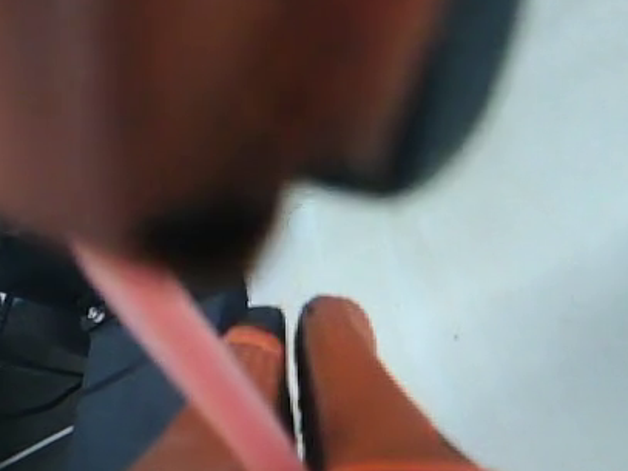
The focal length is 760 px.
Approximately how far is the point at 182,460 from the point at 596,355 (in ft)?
0.808

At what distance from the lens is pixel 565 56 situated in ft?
1.120

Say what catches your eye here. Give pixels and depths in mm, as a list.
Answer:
- stick (213, 383): 77 mm

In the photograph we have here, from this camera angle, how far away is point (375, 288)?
14.10 inches

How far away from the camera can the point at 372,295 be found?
35.7 cm

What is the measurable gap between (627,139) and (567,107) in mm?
31

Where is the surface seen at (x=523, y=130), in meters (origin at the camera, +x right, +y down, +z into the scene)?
(0.094, -0.047, 0.341)

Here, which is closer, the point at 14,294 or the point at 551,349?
the point at 551,349

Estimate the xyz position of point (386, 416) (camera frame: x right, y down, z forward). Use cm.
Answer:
(0.8, 2.0, 8.6)

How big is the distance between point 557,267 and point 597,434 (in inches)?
2.51

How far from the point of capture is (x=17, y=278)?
1.322 ft

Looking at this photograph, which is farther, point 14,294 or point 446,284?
point 14,294

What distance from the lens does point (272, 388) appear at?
0.306 ft

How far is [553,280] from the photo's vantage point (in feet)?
1.020

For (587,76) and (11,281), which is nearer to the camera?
(587,76)

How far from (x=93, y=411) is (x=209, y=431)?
0.384m

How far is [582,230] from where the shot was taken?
310 millimetres

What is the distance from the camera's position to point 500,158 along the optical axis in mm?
343
